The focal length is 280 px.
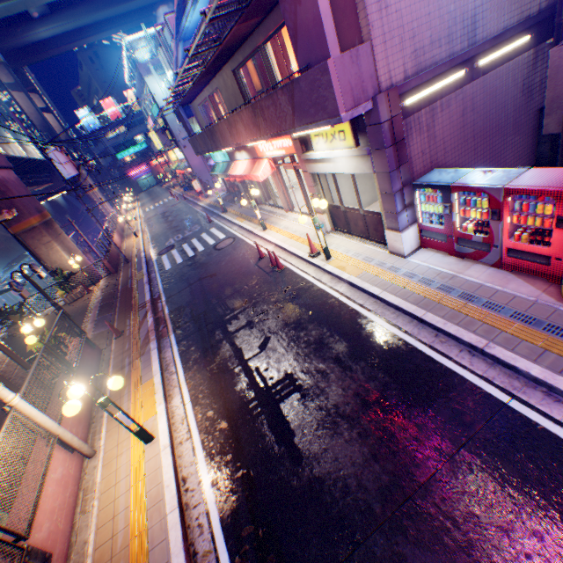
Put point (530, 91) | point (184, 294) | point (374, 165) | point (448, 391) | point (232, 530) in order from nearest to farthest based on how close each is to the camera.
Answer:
point (232, 530)
point (448, 391)
point (374, 165)
point (530, 91)
point (184, 294)

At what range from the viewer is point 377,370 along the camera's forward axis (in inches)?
239

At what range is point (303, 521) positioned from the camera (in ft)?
14.5

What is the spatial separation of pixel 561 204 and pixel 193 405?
8.86 m

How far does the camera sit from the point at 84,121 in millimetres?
64688

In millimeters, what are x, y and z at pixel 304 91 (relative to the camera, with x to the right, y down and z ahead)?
(570, -4638, 6887)

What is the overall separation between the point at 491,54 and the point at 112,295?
60.6 feet

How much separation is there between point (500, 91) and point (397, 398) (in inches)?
363

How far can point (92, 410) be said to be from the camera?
8227 millimetres

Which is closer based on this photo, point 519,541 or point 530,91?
point 519,541

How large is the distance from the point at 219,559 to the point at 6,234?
210ft

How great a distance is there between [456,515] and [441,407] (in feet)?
5.15

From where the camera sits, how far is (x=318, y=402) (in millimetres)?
5996

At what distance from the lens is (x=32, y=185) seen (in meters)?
31.9

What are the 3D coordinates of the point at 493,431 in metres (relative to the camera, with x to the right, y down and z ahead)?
(3.34, 2.37, 4.45)

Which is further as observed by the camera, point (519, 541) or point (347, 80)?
point (347, 80)

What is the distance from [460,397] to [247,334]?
18.6ft

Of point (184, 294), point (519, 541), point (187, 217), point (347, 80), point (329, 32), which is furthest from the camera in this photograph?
point (187, 217)

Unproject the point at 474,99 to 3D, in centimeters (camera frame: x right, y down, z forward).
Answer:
(539, -507, 786)

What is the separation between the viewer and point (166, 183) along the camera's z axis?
6481 centimetres

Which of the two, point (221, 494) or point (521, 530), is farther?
point (221, 494)

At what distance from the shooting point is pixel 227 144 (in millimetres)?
13844

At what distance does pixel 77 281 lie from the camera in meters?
18.6
